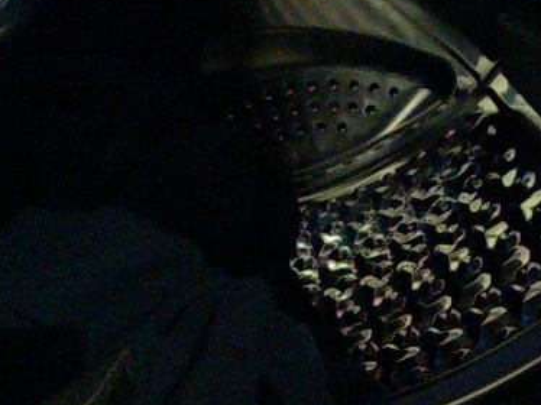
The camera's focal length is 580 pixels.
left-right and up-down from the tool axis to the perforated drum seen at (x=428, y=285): Right 7.6 cm / down 15.8 cm.
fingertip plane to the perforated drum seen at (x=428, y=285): 28.0 cm.
